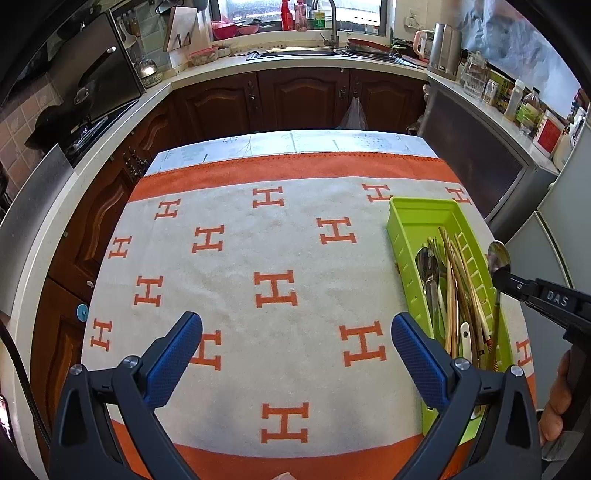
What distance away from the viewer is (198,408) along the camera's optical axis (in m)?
0.182

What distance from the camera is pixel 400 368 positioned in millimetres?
199

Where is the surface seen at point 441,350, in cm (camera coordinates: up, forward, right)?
(-4.2, 7.3, 6.1)

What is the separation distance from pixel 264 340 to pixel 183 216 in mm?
230

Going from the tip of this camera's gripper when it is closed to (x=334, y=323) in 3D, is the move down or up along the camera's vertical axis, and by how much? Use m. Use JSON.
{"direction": "down", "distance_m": 0.044}

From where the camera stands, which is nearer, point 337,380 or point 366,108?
point 337,380

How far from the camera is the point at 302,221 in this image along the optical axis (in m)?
0.310

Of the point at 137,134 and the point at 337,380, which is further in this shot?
the point at 137,134

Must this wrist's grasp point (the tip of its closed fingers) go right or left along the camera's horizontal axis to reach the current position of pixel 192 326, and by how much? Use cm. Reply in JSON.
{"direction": "left", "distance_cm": 5.1}

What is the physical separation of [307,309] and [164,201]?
30.8 cm

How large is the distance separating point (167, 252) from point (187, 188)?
0.447ft

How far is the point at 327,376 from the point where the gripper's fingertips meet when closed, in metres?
0.122

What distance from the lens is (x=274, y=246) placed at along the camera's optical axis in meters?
0.289

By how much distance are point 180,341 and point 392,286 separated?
0.237 metres

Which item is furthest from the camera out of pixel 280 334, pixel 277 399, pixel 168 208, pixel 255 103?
pixel 255 103

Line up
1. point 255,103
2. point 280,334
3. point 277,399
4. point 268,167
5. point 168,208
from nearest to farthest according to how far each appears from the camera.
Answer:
point 277,399, point 280,334, point 168,208, point 268,167, point 255,103

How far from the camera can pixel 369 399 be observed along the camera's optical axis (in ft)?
0.606

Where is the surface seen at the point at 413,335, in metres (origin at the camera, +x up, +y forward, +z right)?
(-0.039, 0.088, 0.054)

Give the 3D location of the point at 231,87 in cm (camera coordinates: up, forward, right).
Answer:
(64.2, 70.4, -24.8)

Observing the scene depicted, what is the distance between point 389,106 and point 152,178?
96.8 cm

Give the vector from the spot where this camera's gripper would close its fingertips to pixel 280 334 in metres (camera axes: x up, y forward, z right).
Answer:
(-0.055, 0.098, -0.015)

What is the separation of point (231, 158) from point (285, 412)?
42.8 cm

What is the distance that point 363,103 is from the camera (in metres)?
0.796

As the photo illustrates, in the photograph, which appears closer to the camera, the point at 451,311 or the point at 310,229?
the point at 451,311

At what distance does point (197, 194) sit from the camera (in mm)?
354

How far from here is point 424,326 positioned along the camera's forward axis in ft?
0.620

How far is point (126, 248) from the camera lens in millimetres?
299
